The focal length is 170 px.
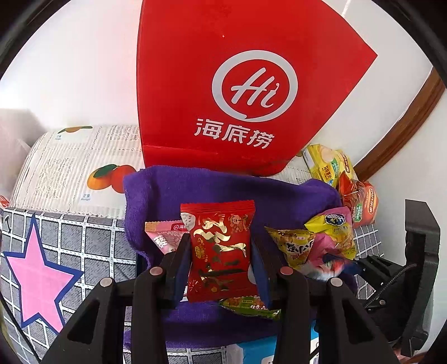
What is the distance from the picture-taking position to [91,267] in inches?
5.91

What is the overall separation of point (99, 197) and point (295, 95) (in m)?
0.27

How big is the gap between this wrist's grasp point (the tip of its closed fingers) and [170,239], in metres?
0.05

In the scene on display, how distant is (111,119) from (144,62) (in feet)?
0.68

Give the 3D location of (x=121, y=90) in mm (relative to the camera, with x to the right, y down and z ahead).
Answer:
(-165, -172, 211)

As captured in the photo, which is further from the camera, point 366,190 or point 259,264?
point 366,190

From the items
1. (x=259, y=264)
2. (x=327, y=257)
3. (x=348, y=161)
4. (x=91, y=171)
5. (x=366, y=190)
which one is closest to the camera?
(x=259, y=264)

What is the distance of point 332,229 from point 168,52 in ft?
0.98

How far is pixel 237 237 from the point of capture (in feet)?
0.37

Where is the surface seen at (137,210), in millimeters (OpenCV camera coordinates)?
(-90, 17, 171)

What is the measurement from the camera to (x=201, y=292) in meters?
0.11

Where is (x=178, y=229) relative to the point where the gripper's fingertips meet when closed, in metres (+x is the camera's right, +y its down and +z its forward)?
(-0.041, -0.001, 0.034)

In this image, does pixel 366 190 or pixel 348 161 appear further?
pixel 348 161

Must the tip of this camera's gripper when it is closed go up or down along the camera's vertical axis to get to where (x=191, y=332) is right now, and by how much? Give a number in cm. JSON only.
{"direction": "down", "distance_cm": 11.5}

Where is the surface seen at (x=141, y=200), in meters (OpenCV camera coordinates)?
(-0.089, 0.007, 0.179)

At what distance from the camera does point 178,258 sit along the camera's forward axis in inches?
3.57

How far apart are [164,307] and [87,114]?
0.34 meters

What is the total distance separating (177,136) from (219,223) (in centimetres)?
12.7

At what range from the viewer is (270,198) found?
257 millimetres

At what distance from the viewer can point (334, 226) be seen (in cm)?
22.2

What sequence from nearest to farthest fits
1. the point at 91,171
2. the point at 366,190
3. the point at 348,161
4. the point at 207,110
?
the point at 207,110 → the point at 91,171 → the point at 366,190 → the point at 348,161

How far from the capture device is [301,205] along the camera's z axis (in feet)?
0.90

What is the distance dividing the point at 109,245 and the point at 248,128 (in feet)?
0.71

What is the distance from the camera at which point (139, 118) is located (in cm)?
16.1

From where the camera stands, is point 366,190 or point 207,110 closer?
point 207,110

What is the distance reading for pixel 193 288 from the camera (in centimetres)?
10.9

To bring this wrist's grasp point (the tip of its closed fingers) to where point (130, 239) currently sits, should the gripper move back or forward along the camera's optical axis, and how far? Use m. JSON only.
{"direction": "forward", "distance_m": 0.021}
